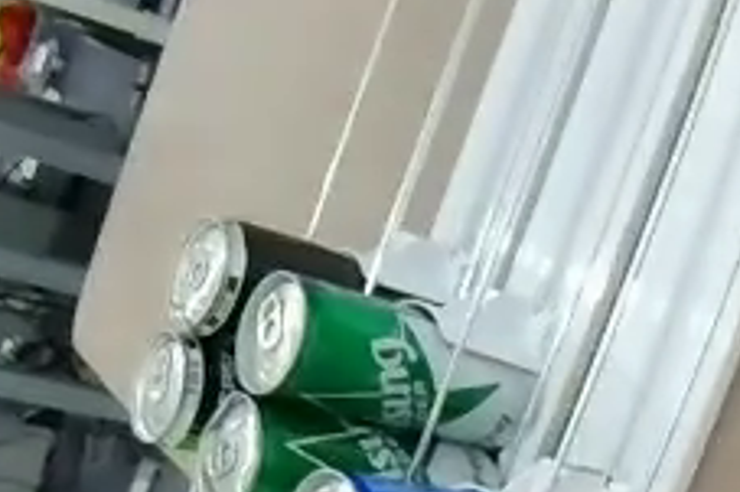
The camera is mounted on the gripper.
Question: is the green can at pixel (334, 347) thinner than 0.1 m across
Answer: yes

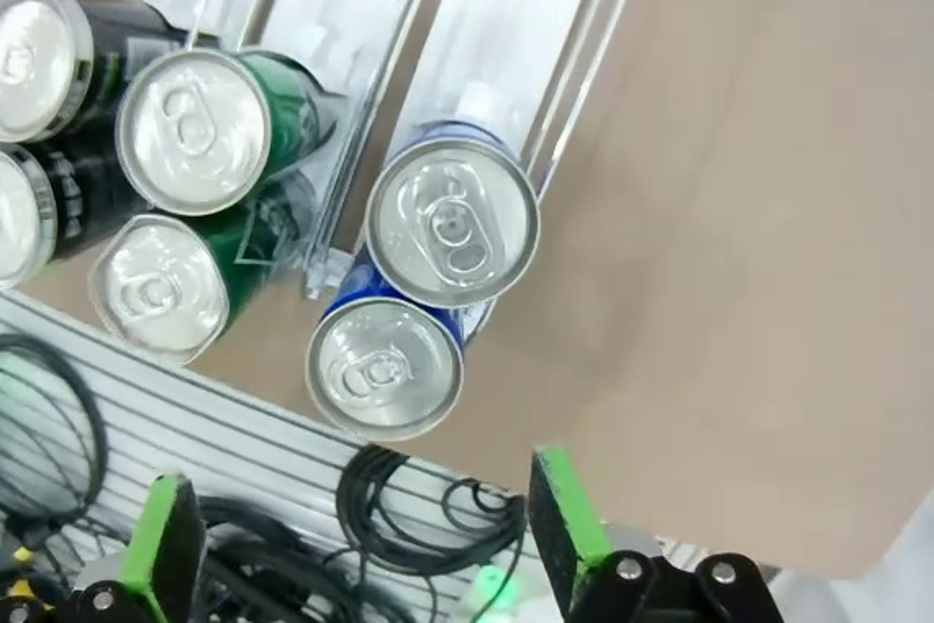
Question: is the blue can at pixel (385, 354) thinner than 0.1 m across
Answer: yes

